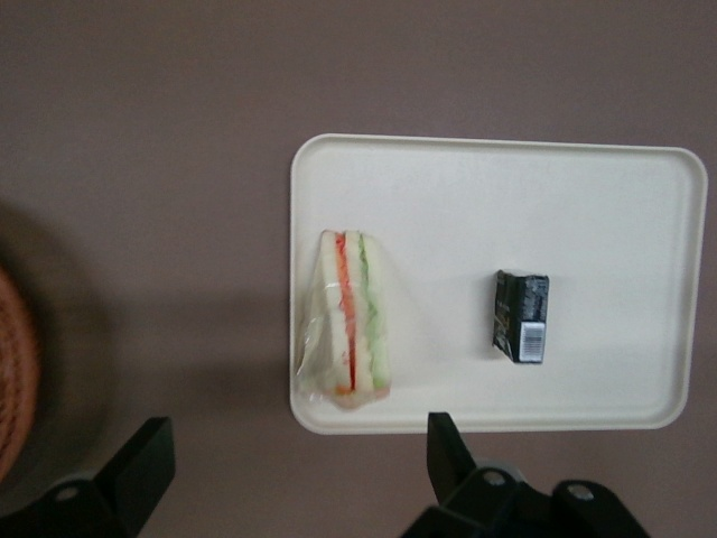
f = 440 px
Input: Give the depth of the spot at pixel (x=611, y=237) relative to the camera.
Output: Approx. 15.7 inches.
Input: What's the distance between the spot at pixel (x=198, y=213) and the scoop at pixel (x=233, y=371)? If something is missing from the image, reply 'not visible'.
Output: not visible
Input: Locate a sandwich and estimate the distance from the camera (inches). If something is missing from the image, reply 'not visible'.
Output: (x=350, y=318), 14.7 inches
